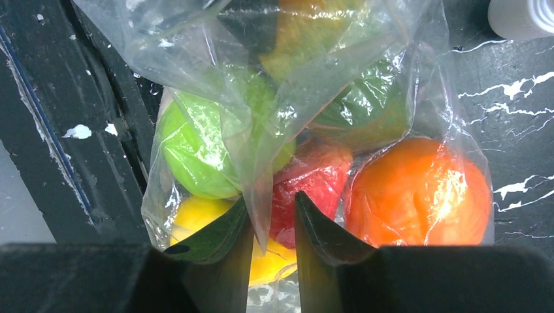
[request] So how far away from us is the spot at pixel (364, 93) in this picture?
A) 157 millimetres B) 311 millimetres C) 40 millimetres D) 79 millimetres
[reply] A
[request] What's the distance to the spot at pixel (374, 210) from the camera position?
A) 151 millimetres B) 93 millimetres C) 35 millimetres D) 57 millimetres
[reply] A
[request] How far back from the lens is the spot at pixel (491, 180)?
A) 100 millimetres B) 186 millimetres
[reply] B
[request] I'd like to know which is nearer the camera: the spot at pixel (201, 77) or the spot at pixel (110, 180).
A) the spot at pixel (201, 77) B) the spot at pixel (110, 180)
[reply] A
